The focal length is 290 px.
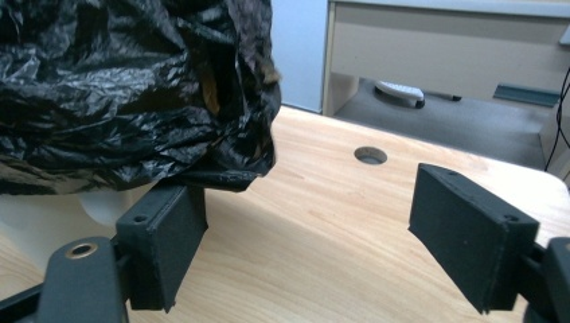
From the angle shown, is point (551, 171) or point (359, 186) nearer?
point (359, 186)

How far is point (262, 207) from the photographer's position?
35.5 centimetres

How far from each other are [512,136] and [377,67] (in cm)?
90.4

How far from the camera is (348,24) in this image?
1.424 meters

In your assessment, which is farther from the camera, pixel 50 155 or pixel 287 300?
pixel 287 300

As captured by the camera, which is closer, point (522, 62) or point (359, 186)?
point (359, 186)

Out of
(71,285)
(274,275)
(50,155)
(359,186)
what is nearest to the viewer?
(71,285)

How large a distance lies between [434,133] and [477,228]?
70.40 inches

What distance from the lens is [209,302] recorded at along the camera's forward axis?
0.845 feet

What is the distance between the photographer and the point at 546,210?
1.153ft

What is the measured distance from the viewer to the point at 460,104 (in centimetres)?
196.6

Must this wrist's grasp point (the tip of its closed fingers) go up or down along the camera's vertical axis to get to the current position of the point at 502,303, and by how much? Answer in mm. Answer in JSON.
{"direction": "down", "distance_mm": 29}

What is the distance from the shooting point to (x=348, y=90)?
1.969 meters

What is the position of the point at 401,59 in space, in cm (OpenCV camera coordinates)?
(55.4, -47.9, 137.5)

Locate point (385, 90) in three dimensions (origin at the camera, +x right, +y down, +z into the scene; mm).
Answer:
(689, -481, 1989)

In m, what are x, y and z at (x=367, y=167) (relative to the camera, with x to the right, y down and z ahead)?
(0.120, 0.009, 0.421)

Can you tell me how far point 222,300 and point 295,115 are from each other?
0.376 meters

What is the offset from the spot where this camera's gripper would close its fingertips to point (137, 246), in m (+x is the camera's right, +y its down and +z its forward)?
(-0.043, 0.013, -0.045)

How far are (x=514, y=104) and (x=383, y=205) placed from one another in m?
1.250

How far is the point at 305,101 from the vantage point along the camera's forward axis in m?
1.764

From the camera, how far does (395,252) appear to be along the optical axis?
0.989 feet

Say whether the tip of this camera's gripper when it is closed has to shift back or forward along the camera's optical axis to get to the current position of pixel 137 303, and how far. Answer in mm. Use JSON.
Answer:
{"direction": "back", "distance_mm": 41}

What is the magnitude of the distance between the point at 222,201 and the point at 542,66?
4.470 ft

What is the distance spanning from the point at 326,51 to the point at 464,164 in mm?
1258

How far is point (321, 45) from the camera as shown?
60.14 inches

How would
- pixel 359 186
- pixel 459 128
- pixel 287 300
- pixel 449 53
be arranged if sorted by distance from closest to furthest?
pixel 287 300 < pixel 359 186 < pixel 449 53 < pixel 459 128

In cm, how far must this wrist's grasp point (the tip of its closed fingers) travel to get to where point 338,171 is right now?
30.8
